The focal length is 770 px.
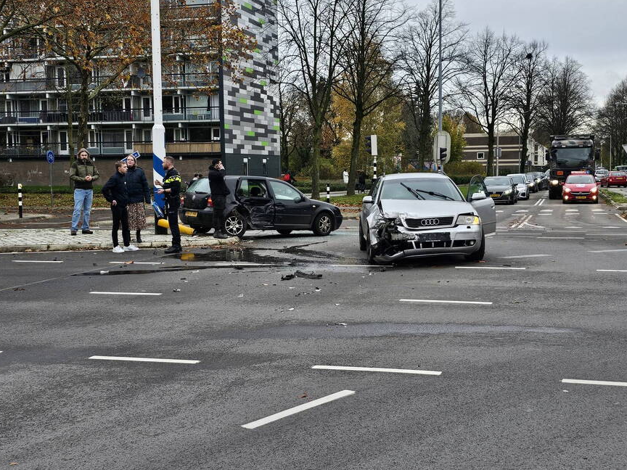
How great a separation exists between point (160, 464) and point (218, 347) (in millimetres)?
2789

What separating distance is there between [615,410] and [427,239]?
7.58 meters

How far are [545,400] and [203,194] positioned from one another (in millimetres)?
14104

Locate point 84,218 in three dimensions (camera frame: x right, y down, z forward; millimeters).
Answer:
(-5618, -401, 18928)

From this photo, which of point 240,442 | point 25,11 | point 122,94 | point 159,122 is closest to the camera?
point 240,442

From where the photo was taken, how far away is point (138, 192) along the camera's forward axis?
53.4 feet

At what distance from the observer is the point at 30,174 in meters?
68.6

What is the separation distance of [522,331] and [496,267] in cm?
519

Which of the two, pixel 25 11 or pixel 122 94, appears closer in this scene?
pixel 25 11

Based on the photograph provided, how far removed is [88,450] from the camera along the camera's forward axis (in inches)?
168

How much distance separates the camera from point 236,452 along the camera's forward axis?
4176 millimetres

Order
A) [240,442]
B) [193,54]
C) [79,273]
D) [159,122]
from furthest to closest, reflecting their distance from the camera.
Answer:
[193,54]
[159,122]
[79,273]
[240,442]

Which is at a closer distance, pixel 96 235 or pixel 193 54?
pixel 96 235

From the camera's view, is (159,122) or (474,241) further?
(159,122)

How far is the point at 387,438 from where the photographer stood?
4353 mm

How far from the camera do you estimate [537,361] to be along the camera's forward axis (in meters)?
6.07

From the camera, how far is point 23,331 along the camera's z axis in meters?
7.79

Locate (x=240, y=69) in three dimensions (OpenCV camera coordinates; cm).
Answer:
(-338, -765, 3560)

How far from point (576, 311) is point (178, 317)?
4.35 metres

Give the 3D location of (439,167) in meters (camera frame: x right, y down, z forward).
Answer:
(6.15, -3.28, 37.32)

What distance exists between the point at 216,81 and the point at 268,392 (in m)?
31.9

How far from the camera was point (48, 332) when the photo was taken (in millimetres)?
7688

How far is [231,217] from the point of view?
59.3 ft
